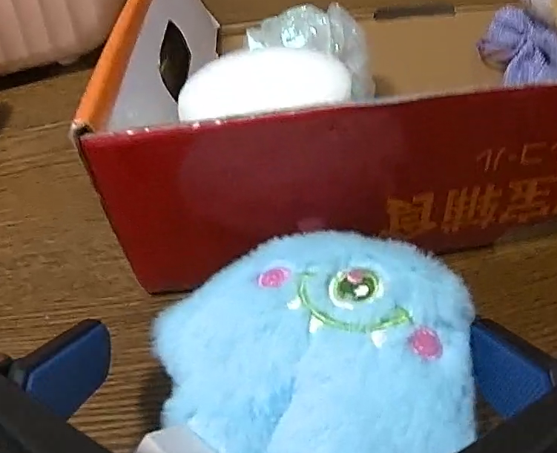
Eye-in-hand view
Prompt: Depth of the spot at (463, 5) from the viewer, in cm?
Response: 35.5 cm

Prompt: ok so the spot at (24, 262) and the spot at (538, 148), which one is further away from the camera in this shot
Response: The spot at (24, 262)

Prompt: Depth reading at the spot at (265, 208), in cm?
Response: 17.2 cm

Prompt: What depth would a depth sensor at the camera report for the spot at (248, 64), in cm?
Response: 19.1 cm

Prompt: Check whether the spot at (247, 167) lies at a greater depth than the spot at (527, 232). Write 1 for yes and 0 for no.
Response: 0

Prompt: Checking: how far is the spot at (265, 208) from the spot at (247, 167), in cm?
Response: 1.7 cm

